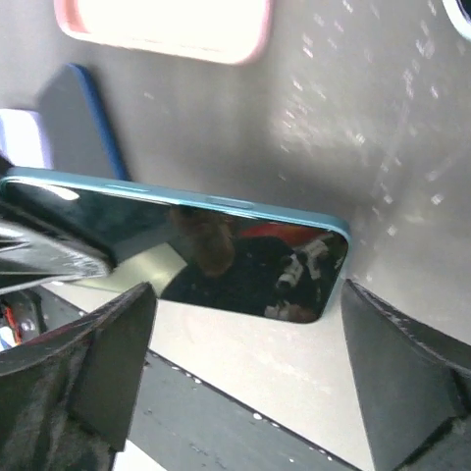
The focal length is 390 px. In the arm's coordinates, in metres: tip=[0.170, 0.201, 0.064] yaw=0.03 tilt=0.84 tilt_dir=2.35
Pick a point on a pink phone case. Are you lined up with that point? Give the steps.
Pink phone case: at (226, 31)
Where the gripper would land if lowered straight down: (281, 273)
Offset right in the image: about -0.047 m
Offset up in the image: about 0.103 m
Image right, in the arm's axes = (cos(yaw), sin(yaw)) = (cos(0.03), sin(0.03)) = (1.000, 0.030)
Image up, in the arm's axes = (-sin(yaw), cos(yaw)) = (-0.030, 1.000)
Move = offset right * image right + offset up * image up = -0.047 * (1.000, 0.030) + 0.103 * (-0.030, 1.000) = (-0.050, 0.102) m
New position = tip + move = (0.170, 0.201) + (-0.050, 0.102) = (0.120, 0.303) m
Distance to move = sqrt((-0.050)^2 + 0.102^2) = 0.114 m
Lined up (within 0.02 m)? 0.114 >= 0.02, so no
